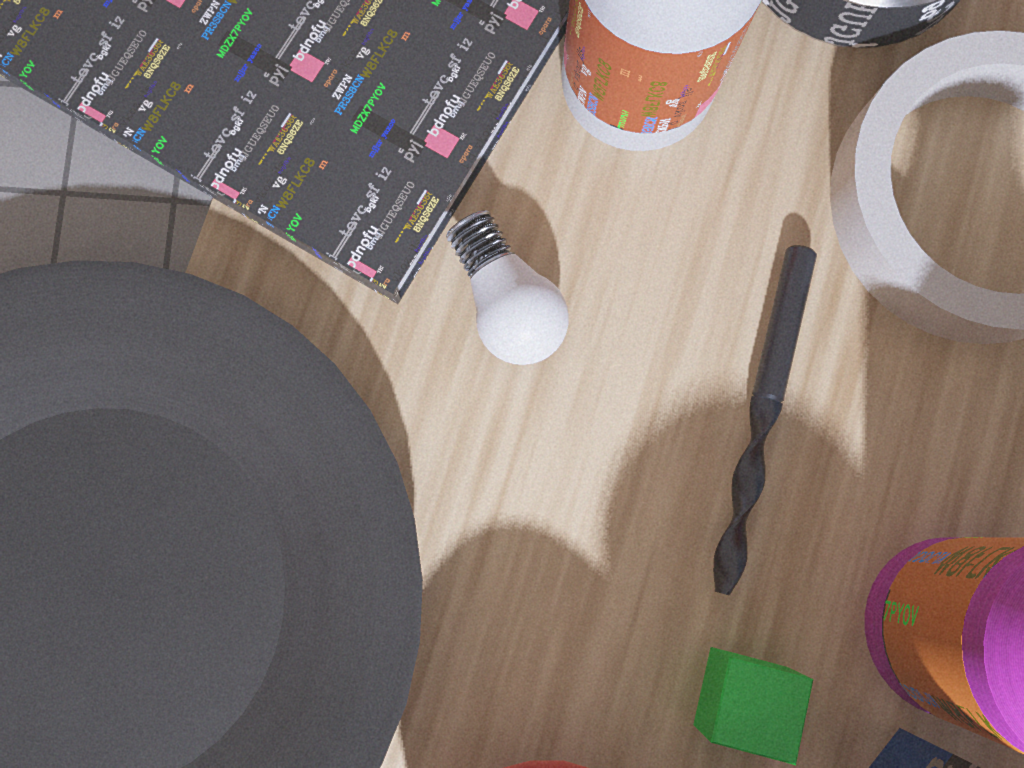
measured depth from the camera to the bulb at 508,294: 302mm
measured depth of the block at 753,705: 284mm
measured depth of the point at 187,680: 307mm
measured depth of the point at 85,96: 323mm
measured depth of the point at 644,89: 292mm
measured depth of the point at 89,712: 305mm
